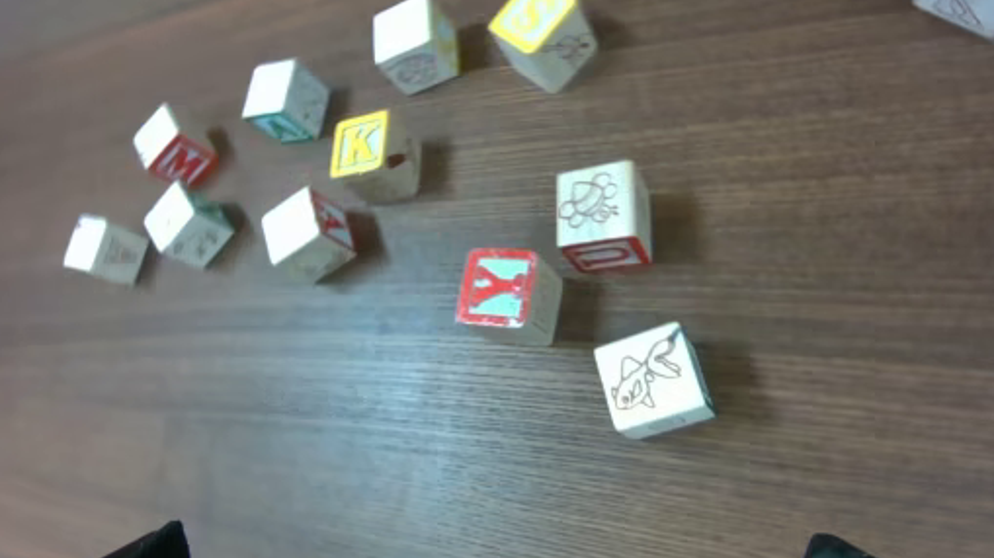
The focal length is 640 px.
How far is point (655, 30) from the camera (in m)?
0.275
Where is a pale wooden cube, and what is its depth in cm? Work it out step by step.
Position in the image: (602, 194)
Endpoints: (599, 166), (606, 269)
Size in the image = √((606 - 599)² + (269 - 166)²) = 103 px
Real size ≈ 3.9 cm
Depth = focal length · real size / size in the image = 640 · 3.9 / 103 = 24.2 cm
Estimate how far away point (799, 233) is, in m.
0.228
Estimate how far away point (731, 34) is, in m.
0.259
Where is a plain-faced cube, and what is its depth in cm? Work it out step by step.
Position in the image: (289, 96)
Endpoints: (276, 140), (298, 61)
Size in the image = √((298 - 276)² + (140 - 61)²) = 82 px
Real size ≈ 4.4 cm
Depth = focal length · real size / size in the image = 640 · 4.4 / 82 = 34.3 cm
